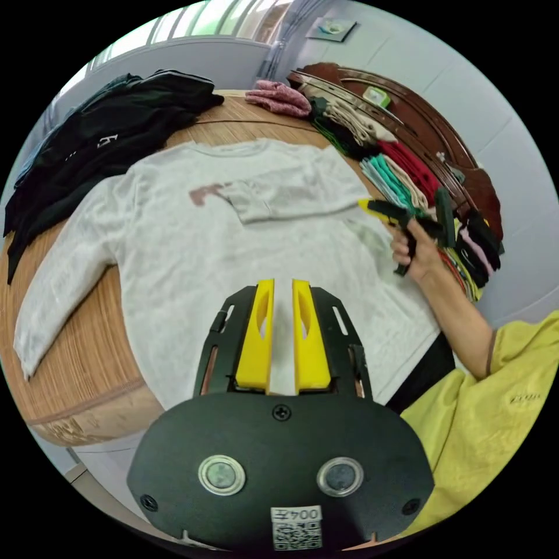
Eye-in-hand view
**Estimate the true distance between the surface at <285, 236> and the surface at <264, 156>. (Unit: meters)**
0.366 meters

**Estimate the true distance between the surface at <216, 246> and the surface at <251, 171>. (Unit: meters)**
0.297 meters

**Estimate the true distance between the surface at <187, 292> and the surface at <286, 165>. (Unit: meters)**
0.519 meters

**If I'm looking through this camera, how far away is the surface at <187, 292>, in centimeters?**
26.7 centimeters

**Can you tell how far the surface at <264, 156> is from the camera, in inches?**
18.8 inches

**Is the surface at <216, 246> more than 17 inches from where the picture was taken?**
no

